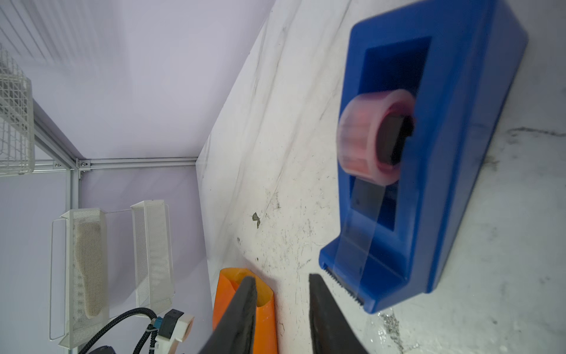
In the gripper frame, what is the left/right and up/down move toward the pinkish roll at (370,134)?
The offset is 4.1 cm right and 6.2 cm up.

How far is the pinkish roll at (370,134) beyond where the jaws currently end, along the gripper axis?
2.6 cm or so.

